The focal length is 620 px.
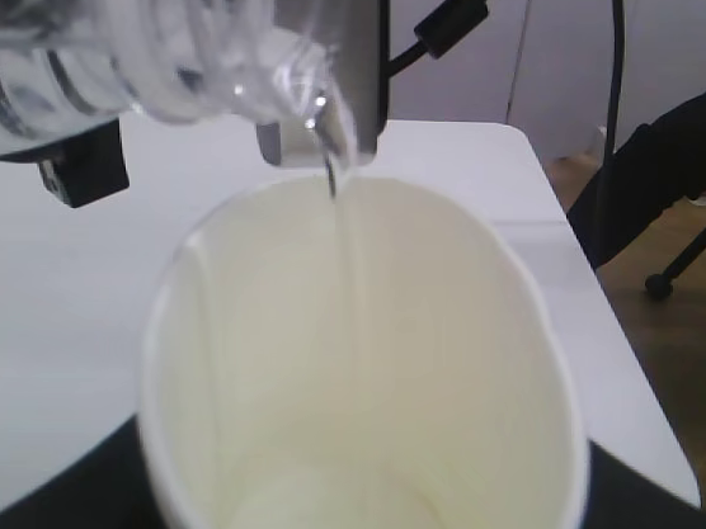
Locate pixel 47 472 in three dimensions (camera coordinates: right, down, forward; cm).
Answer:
(-12.2, 8.3, 25.1)

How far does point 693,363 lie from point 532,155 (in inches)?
34.86

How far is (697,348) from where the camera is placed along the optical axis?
1227 mm

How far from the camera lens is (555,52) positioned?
63.82 inches

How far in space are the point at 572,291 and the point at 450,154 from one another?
0.181 metres

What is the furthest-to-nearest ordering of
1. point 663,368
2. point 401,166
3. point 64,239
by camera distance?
point 663,368
point 401,166
point 64,239

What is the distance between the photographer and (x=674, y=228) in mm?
1572

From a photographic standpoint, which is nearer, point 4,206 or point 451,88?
point 4,206

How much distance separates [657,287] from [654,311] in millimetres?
54

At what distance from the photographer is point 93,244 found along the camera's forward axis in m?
0.383

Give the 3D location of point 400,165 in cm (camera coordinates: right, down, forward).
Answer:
(3.7, -7.7, 48.3)

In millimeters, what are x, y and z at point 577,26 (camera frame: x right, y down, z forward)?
(562, -600, 1581)

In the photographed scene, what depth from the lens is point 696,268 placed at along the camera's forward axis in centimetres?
143.8

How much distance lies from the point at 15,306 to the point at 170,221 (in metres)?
0.109

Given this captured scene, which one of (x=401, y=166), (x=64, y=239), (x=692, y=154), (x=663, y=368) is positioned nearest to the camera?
(x=64, y=239)

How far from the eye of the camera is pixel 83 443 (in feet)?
0.861

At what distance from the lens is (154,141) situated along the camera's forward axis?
506 millimetres

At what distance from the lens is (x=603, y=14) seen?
1.567 m

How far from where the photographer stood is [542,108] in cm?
171.1

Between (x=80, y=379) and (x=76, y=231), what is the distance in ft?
0.442

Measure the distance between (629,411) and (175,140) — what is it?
0.388 m

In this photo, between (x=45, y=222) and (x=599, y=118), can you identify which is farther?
(x=599, y=118)

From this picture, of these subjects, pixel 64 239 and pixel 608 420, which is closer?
pixel 608 420
